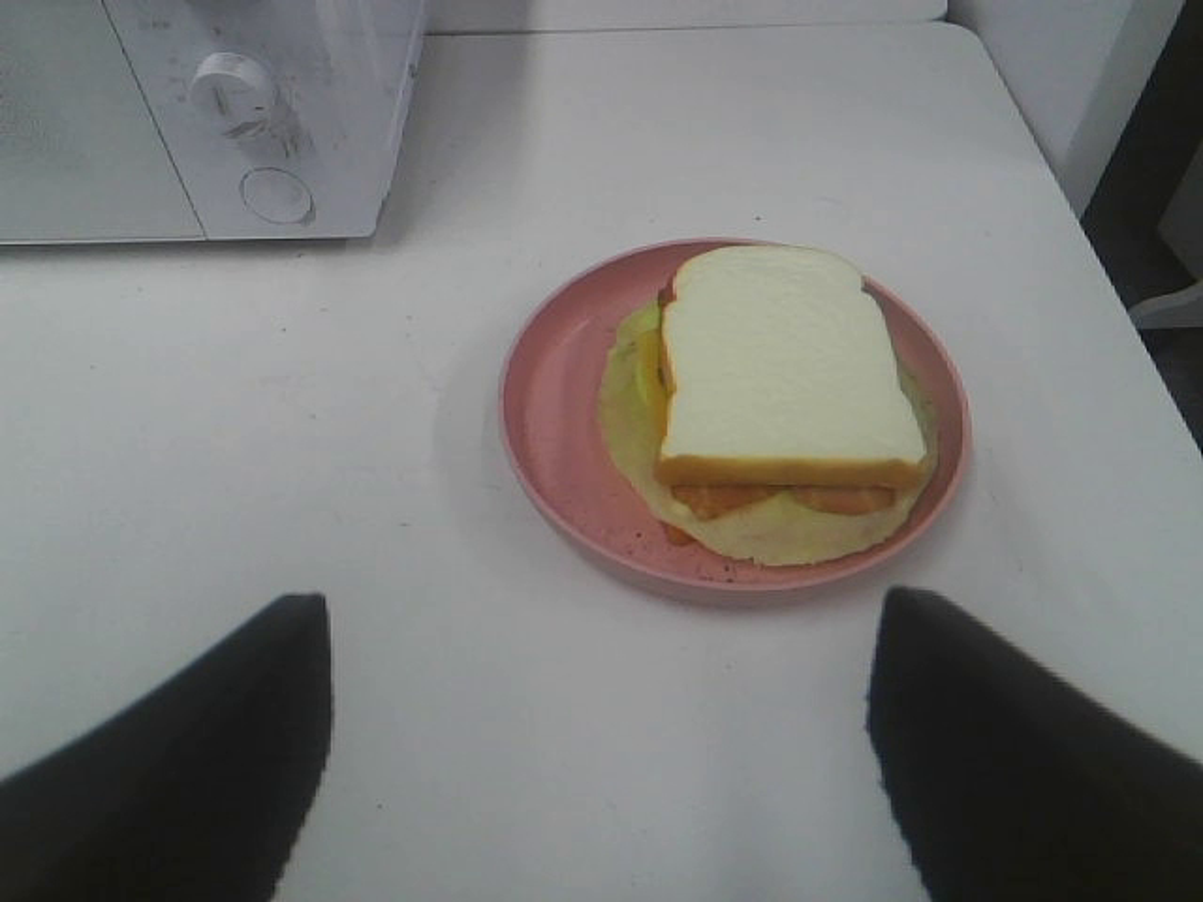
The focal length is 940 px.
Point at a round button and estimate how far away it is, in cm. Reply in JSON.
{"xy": [277, 196], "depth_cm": 49.7}
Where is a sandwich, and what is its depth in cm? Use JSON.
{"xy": [765, 423], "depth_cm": 38.5}
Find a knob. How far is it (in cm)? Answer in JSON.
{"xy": [232, 89], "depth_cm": 43.1}
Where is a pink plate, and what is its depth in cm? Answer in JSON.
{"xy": [566, 470], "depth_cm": 43.2}
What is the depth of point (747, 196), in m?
0.57
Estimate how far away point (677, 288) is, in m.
0.44
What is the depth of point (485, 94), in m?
0.64
